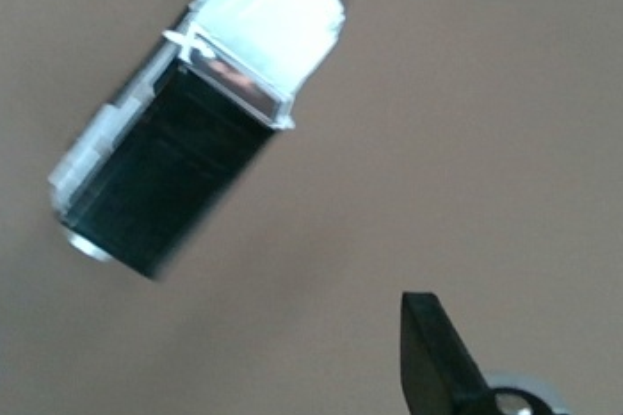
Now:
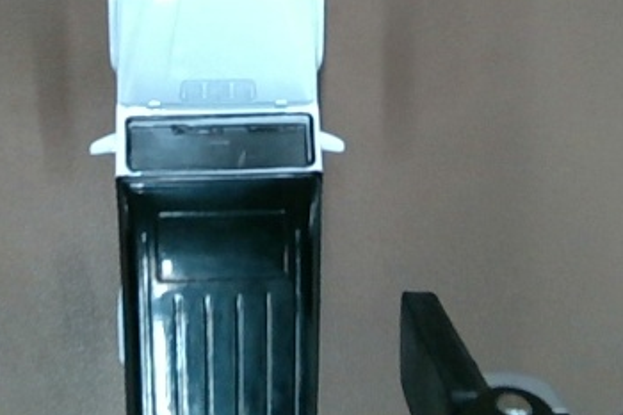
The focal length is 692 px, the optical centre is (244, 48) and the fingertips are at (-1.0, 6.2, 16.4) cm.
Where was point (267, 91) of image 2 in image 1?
[273, 71]
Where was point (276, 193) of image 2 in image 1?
[247, 123]
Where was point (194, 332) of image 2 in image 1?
[154, 169]
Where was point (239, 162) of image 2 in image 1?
[239, 94]
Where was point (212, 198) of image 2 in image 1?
[215, 102]
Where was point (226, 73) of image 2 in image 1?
[258, 47]
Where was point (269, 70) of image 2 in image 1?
[280, 62]
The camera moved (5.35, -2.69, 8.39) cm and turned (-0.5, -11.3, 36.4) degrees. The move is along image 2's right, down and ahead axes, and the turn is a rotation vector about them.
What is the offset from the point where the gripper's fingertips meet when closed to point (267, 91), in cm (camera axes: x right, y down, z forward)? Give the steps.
In image 1: (273, 71)
Lens distortion: small
With the camera's turn undone = (273, 71) rotated by (0.5, 11.3, -36.4) degrees = (410, 1)
Disparity in x = 410 − 267 = 143 px
Pixels from centre = 410 − 244 = 166 px
Depth = (focal length × move right − pixels from centre × move ahead) / disparity = (692 × 5.35 − 166 × 8.39) / 143 = (3702.2 − 1392.74) / 143 = 2309.46 / 143 = 16.2 cm
Right of the camera = (x − centre x) × depth / focal length = (267 − 244) × 16.2 / 692 = 0.5 cm
Down from the camera = (y − centre y) × depth / focal length = (91 − 48) × 16.2 / 692 = 1.0 cm
Offset = (right, down, depth) − fingertips = (0.5, 1.0, 16.2) − (-1.0, 6.2, 16.4) = (1.5, -5.2, -0.2) cm
Is that point where the fingertips would close? no
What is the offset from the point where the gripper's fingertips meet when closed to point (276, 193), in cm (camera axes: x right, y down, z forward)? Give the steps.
In image 1: (247, 123)
Lens distortion: small
With the camera's turn undone = (247, 123) rotated by (0.5, 11.3, -36.4) degrees = (420, 60)
Disparity in x = 420 − 276 = 144 px
Pixels from centre = 420 − 244 = 176 px
Depth = (focal length × move right − pixels from centre × move ahead) / disparity = (692 × 5.35 − 176 × 8.39) / 144 = (3702.2 − 1476.64) / 144 = 2225.56 / 144 = 15.5 cm
Right of the camera = (x − centre x) × depth / focal length = (276 − 244) × 15.5 / 692 = 0.7 cm
Down from the camera = (y − centre y) × depth / focal length = (193 − 48) × 15.5 / 692 = 3.2 cm
Offset = (right, down, depth) − fingertips = (0.7, 3.2, 15.5) − (-1.0, 6.2, 16.4) = (1.7, -3.0, -0.9) cm
Is that point where the fingertips would close? no
